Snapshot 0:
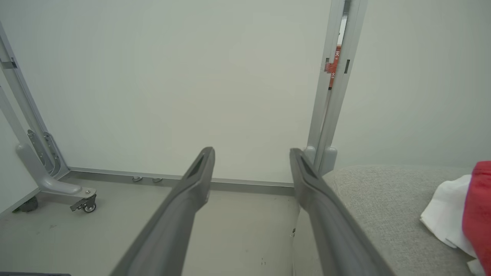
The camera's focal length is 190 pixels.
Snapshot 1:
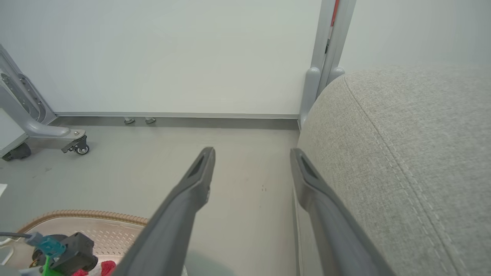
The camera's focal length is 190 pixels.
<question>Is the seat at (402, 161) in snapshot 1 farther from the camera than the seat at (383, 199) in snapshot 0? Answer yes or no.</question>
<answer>No.</answer>
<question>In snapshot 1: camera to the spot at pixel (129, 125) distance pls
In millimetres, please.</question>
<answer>743 millimetres.</answer>
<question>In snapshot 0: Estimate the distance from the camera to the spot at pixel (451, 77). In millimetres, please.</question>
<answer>471 millimetres.</answer>
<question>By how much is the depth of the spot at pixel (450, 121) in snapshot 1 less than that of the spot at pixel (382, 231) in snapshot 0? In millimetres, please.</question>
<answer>70 millimetres.</answer>
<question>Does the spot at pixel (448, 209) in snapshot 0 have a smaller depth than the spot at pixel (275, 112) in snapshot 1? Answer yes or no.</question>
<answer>Yes.</answer>
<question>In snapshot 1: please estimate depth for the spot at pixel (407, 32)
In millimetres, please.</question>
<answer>447 millimetres.</answer>
